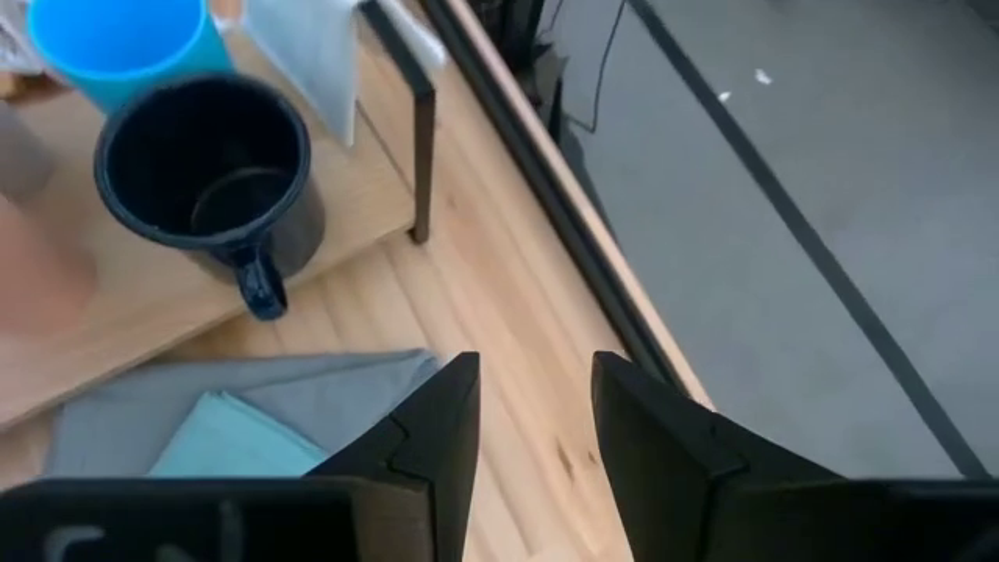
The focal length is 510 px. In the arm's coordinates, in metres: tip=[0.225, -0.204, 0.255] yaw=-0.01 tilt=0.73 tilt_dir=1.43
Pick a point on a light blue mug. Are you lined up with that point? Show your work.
Light blue mug: pixel (119, 46)
Spot straight below the gripper: (463, 441)
Gap right in the picture: about -0.217 m
Gap up in the picture: about 0.213 m
Picture right, in the arm's axes = (cos(yaw), sin(yaw)) = (cos(-0.01), sin(-0.01)) = (1.000, -0.010)
Picture up, in the arm's axes = (-sin(yaw), cos(yaw)) = (0.010, 1.000)
Move = gap right * picture right + gap up * picture up = -0.217 * (1.000, -0.010) + 0.213 * (0.010, 1.000) = (-0.215, 0.215) m
Goal = tip + move = (0.225, -0.204) + (-0.215, 0.215) = (0.010, 0.011) m
Length of the move = sqrt((-0.215)^2 + 0.215^2) = 0.304 m
Lined up (within 0.02 m)? 0.304 >= 0.02, so no
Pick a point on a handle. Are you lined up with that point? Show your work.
Handle: pixel (258, 278)
Spot straight below the gripper: (463, 441)
Gap right in the picture: about -0.117 m
Gap up in the picture: about 0.073 m
Picture right, in the arm's axes = (cos(yaw), sin(yaw)) = (cos(-0.01), sin(-0.01)) = (1.000, -0.010)
Picture up, in the arm's axes = (-sin(yaw), cos(yaw)) = (0.010, 1.000)
Move = gap right * picture right + gap up * picture up = -0.117 * (1.000, -0.010) + 0.073 * (0.010, 1.000) = (-0.116, 0.074) m
Goal = tip + move = (0.225, -0.204) + (-0.116, 0.074) = (0.109, -0.130) m
Length of the move = sqrt((-0.116)^2 + 0.074^2) = 0.138 m
Lined up (within 0.02 m)? 0.138 >= 0.02, so no
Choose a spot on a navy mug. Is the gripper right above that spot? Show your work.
Navy mug: pixel (206, 188)
Spot straight below the gripper: (463, 441)
Gap right in the picture: about -0.181 m
Gap up in the picture: about 0.155 m
Picture right, in the arm's axes = (cos(yaw), sin(yaw)) = (cos(-0.01), sin(-0.01)) = (1.000, -0.010)
Picture up, in the arm's axes = (-sin(yaw), cos(yaw)) = (0.010, 1.000)
Move = gap right * picture right + gap up * picture up = -0.181 * (1.000, -0.010) + 0.155 * (0.010, 1.000) = (-0.179, 0.157) m
Goal = tip + move = (0.225, -0.204) + (-0.179, 0.157) = (0.046, -0.047) m
Length of the move = sqrt((-0.179)^2 + 0.157^2) = 0.238 m
Lined up (within 0.02 m)? 0.238 >= 0.02, so no
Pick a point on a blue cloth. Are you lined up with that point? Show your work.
Blue cloth: pixel (230, 442)
Spot straight below the gripper: (463, 441)
Gap right in the picture: about -0.151 m
Gap up in the picture: about -0.005 m
Picture right, in the arm's axes = (cos(yaw), sin(yaw)) = (cos(-0.01), sin(-0.01)) = (1.000, -0.010)
Picture up, in the arm's axes = (-sin(yaw), cos(yaw)) = (0.010, 1.000)
Move = gap right * picture right + gap up * picture up = -0.151 * (1.000, -0.010) + (-0.005) * (0.010, 1.000) = (-0.151, -0.003) m
Goal = tip + move = (0.225, -0.204) + (-0.151, -0.003) = (0.074, -0.207) m
Length of the move = sqrt((-0.151)^2 + (-0.003)^2) = 0.151 m
Lined up (within 0.02 m)? 0.151 >= 0.02, so no
